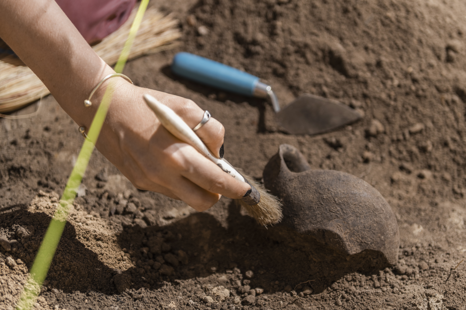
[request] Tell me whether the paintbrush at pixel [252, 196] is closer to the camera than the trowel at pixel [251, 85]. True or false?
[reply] true
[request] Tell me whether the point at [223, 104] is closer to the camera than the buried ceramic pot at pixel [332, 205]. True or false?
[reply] false
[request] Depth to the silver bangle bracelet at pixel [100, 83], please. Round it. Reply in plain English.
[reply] Looking through the camera, the silver bangle bracelet at pixel [100, 83] is about 38 cm away.
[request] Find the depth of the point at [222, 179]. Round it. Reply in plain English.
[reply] The point at [222, 179] has a depth from the camera of 37 cm.
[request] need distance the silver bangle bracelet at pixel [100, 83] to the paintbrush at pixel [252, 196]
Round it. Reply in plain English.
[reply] Straight-line distance, the silver bangle bracelet at pixel [100, 83] to the paintbrush at pixel [252, 196]: 17 cm.
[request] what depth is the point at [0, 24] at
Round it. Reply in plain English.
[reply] The point at [0, 24] has a depth from the camera of 38 cm.
